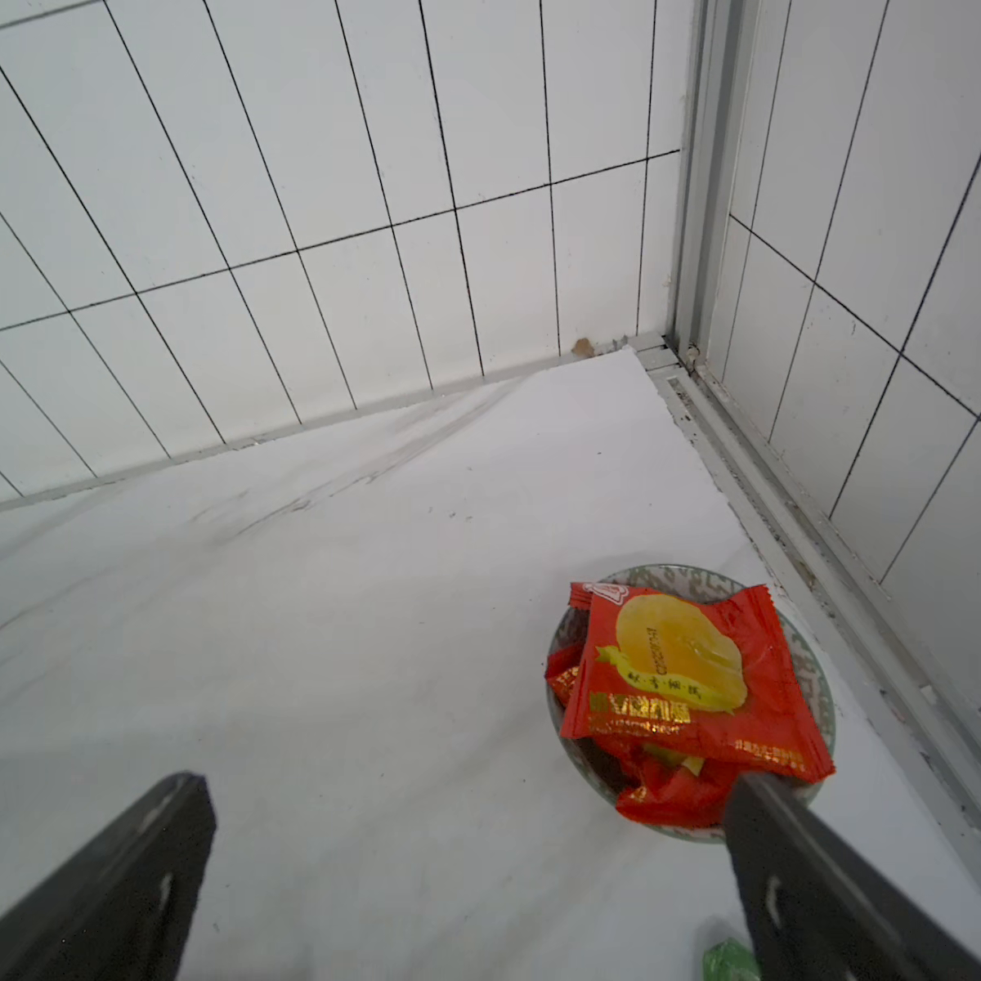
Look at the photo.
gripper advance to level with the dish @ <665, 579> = 17 cm
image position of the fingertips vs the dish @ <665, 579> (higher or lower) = lower
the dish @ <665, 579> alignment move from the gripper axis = right by 10 cm / down by 8 cm
